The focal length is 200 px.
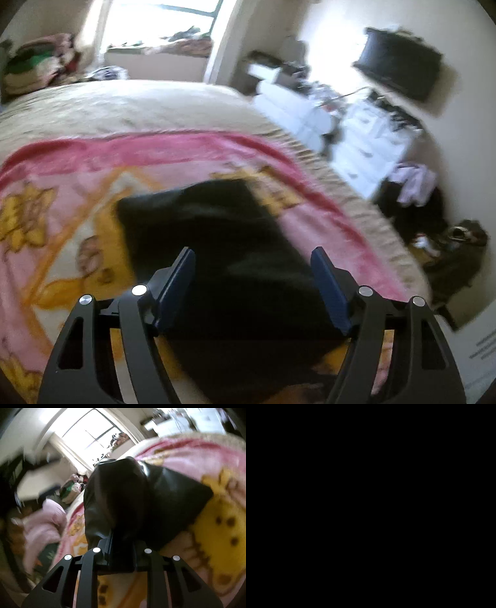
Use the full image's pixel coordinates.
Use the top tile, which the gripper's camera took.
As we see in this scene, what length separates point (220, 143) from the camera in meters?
0.614

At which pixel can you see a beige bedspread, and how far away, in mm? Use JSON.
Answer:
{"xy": [121, 107], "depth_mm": 688}

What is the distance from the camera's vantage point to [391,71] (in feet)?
3.458

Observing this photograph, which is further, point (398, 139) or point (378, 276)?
point (398, 139)

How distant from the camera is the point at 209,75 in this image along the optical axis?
7.152ft

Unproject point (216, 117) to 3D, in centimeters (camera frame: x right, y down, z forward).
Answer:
(-13.9, -37.7, 83.4)

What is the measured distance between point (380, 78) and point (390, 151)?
0.735 meters

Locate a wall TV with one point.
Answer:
[401,68]

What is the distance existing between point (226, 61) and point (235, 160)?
2313mm

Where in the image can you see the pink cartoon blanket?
(57, 195)

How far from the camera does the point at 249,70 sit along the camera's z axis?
7.177 feet

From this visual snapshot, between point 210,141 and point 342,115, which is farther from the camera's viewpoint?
point 342,115

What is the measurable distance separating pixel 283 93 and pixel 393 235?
5.539 ft

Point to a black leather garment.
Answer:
[216, 254]

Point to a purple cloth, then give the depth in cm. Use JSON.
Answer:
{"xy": [414, 188], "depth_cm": 88.0}

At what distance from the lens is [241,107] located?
108.9 cm

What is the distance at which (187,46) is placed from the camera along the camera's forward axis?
189.8cm

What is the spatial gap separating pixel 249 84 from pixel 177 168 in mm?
2529

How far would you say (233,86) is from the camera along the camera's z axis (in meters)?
2.459

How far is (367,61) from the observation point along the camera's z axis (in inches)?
47.59

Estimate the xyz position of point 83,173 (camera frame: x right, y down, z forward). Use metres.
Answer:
(-0.393, -0.068, 0.354)

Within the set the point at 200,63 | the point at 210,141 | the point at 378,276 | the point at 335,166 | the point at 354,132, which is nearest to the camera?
the point at 378,276
